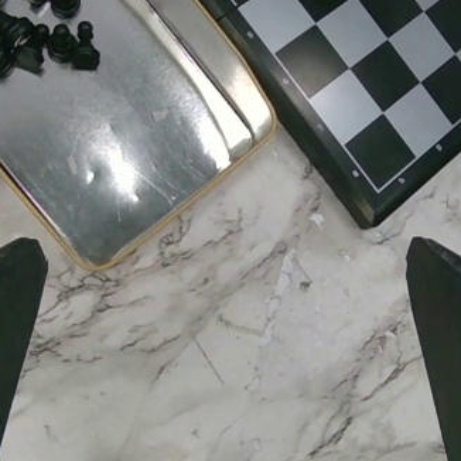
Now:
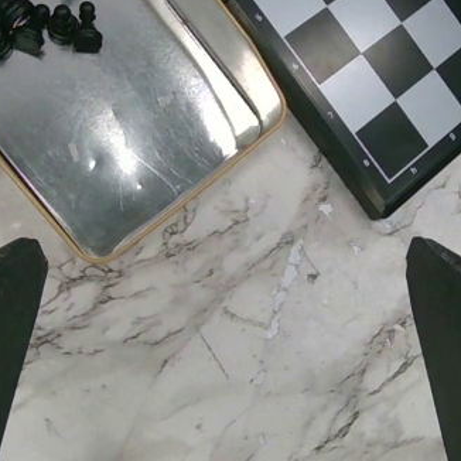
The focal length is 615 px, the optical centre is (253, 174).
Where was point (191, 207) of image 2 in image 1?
[186, 217]
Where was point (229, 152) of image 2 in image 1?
[223, 164]
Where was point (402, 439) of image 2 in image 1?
[395, 443]
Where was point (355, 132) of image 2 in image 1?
[344, 144]
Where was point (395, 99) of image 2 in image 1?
[382, 112]
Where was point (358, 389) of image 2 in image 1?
[351, 395]
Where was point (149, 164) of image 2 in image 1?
[145, 176]
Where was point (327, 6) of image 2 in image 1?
[315, 23]
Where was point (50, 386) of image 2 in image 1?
[49, 393]
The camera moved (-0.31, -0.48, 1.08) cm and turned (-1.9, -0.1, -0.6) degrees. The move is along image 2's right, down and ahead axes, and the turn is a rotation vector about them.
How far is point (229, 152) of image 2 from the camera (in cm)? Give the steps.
Same point in image 1: (223, 164)
Lens distortion: small
Corrected for the turn = (223, 164) rotated by (1.9, 0.1, 0.6) degrees = (224, 143)
Shift in y = 143 - 152 = -9 px, too small to triangulate
Depth ≈ 32.3 cm
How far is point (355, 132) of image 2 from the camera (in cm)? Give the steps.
Same point in image 1: (344, 144)
Lens distortion: small
Corrected for the turn = (344, 144) rotated by (1.9, 0.1, 0.6) degrees = (346, 124)
Shift in x = 346 - 355 = -9 px, too small to triangulate
Depth ≈ 32.8 cm
